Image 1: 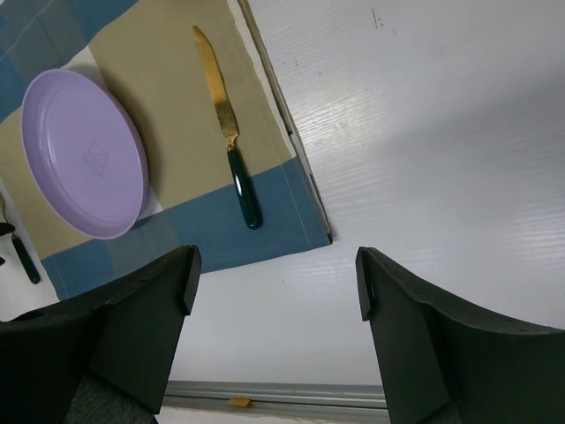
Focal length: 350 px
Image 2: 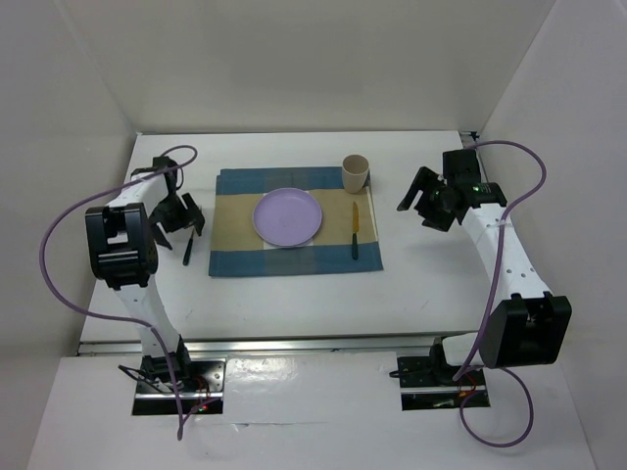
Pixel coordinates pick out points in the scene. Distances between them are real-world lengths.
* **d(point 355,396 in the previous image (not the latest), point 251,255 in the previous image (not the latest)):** 7.8 inches
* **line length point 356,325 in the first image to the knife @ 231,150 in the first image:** 8.5 inches
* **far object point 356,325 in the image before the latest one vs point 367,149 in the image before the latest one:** Point 356,325 in the image before the latest one
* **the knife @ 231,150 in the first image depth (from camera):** 13.3 inches
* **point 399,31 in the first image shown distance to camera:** 10.0 inches
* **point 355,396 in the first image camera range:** 15.3 inches
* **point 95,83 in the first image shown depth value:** 14.0 inches
